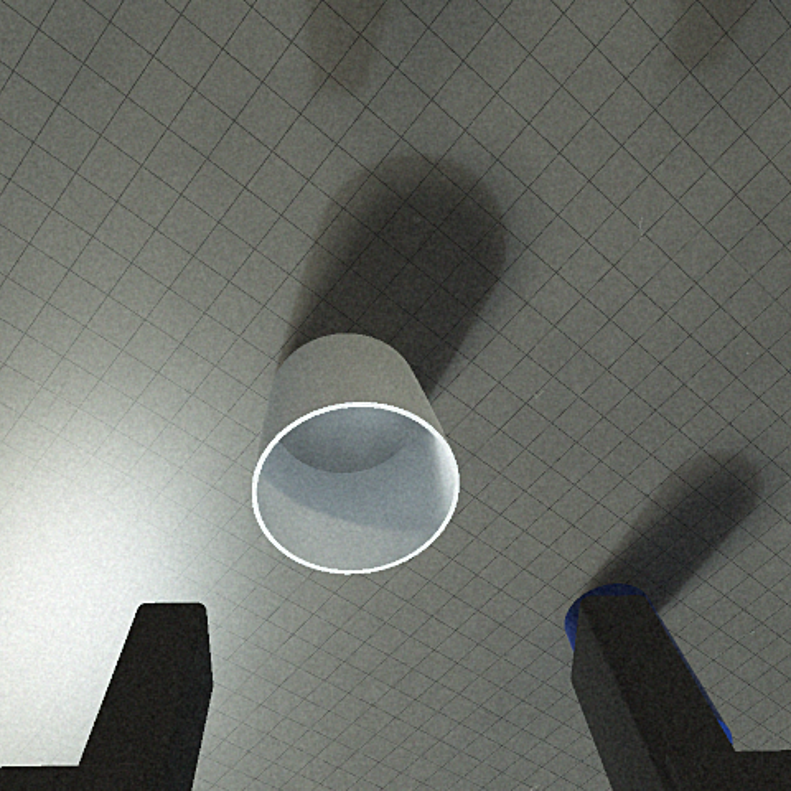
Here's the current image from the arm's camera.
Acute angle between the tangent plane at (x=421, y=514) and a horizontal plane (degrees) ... 87
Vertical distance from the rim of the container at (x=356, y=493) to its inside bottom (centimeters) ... 4
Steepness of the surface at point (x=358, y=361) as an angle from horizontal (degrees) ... 86
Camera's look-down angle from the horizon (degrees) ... 61
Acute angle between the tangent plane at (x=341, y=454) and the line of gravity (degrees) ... 90
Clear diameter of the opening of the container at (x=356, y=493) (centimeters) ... 5
